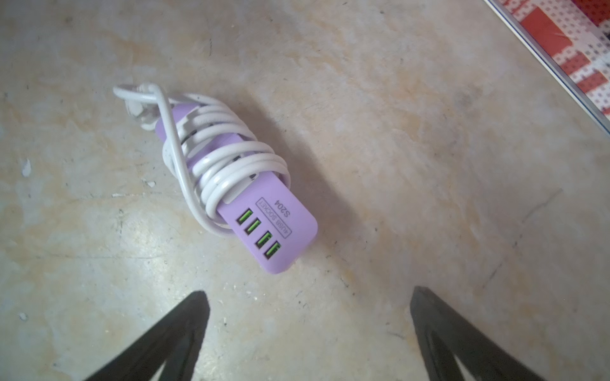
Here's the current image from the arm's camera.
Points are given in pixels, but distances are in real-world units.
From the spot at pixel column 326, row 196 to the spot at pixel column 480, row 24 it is 11.7 inches.
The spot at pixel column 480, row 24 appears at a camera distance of 10.9 inches.
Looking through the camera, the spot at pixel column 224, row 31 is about 9.9 inches away.
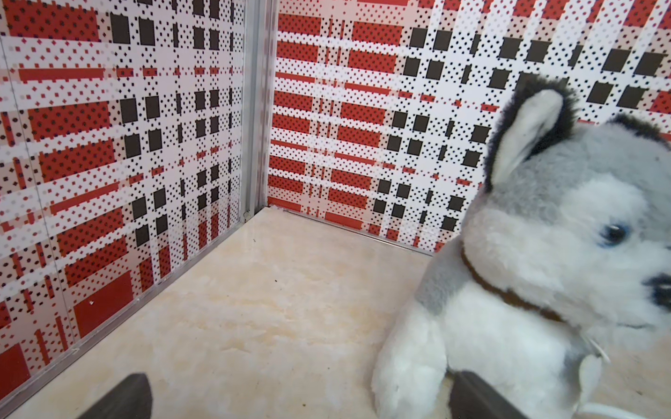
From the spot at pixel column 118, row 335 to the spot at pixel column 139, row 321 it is 0.8 inches.
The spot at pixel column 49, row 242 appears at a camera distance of 9.9 inches.
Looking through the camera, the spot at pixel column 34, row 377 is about 10.5 inches away.
